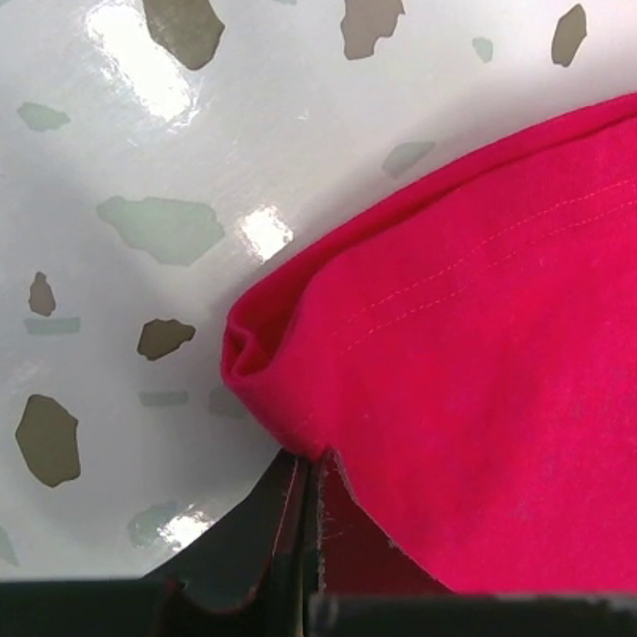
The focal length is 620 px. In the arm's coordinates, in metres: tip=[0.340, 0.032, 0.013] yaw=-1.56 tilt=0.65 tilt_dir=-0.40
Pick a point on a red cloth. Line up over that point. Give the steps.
Red cloth: at (564, 354)
Spot straight below the gripper: (308, 457)
Offset right in the image ~ 0.068 m
Offset up in the image ~ 0.022 m
Image right, in the arm's axes = (cos(yaw), sin(yaw)) = (cos(-1.56), sin(-1.56)) = (0.011, -1.000)
Image up, in the arm's axes = (-sin(yaw), cos(yaw)) = (1.000, 0.011)
Move = offset right * image right + offset up * image up = 0.068 * (0.011, -1.000) + 0.022 * (1.000, 0.011) = (0.023, -0.068) m
Target = tip + move = (0.340, 0.032) + (0.023, -0.068) = (0.363, -0.036) m
Length of the move = sqrt(0.023**2 + (-0.068)**2) = 0.072 m
Lined up to begin with (within 0.02 m)? 0.072 >= 0.02, so no
